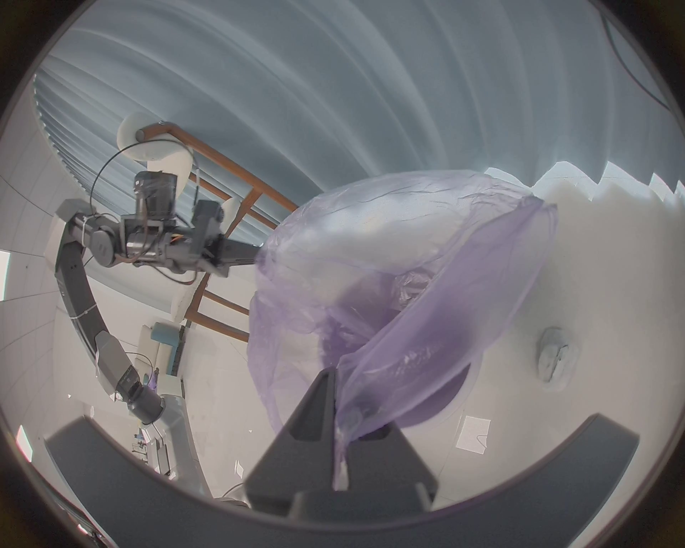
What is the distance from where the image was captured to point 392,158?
41.7cm

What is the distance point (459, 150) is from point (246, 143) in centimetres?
61.6

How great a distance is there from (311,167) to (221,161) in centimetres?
25.6

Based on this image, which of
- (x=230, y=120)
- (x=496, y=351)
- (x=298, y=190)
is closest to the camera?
(x=496, y=351)

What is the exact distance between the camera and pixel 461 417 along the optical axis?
10.35 inches

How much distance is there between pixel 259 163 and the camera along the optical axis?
1.767 feet

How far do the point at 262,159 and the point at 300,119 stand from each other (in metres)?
0.205

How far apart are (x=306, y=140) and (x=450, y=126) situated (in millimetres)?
368

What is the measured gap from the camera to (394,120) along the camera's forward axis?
0.349m

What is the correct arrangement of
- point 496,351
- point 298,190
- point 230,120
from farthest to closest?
1. point 298,190
2. point 230,120
3. point 496,351

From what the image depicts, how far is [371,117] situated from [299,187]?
1.213 feet

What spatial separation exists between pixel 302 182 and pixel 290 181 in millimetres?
41

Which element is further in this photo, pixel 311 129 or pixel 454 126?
pixel 311 129

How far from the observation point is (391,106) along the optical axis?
12.73 inches

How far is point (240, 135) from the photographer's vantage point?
0.454 metres

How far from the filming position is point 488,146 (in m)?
0.319

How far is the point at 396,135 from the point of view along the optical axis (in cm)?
37.6

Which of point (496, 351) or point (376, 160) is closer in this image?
point (496, 351)

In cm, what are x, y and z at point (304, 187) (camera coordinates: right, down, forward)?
(-13.6, -32.0, 62.9)

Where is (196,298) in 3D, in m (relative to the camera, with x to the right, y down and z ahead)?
(-0.366, 0.059, 0.390)

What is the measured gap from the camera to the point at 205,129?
41.3cm

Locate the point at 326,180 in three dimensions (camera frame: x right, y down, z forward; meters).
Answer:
(-0.048, -0.298, 0.546)
